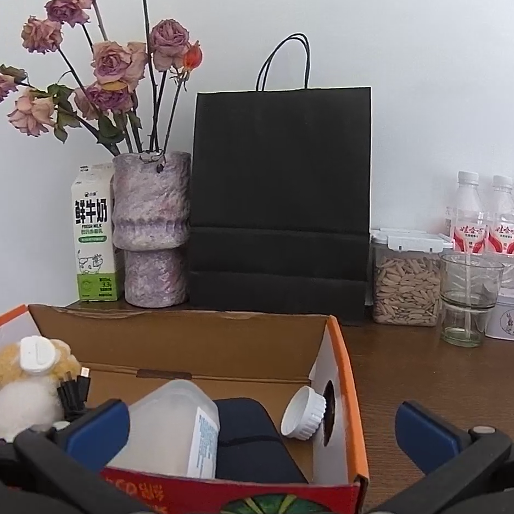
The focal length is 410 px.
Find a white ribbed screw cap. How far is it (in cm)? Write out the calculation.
Location: (306, 413)
Edge pixels: (293, 438), (316, 392)
Apparent size = √((316 - 293)² + (438 - 392)²) = 51 px
True size ≈ 3.8 cm
Distance from the camera = focal length · true size / apparent size = 410 · 3.8 / 51 = 30.5 cm
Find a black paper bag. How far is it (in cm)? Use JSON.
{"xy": [282, 200], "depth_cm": 54.3}
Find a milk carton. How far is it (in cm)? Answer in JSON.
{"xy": [93, 239], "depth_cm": 63.4}
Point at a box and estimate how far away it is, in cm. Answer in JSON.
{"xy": [181, 319], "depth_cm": 38.6}
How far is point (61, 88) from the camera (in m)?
0.517
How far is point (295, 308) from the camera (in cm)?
57.4
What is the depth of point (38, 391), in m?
0.247
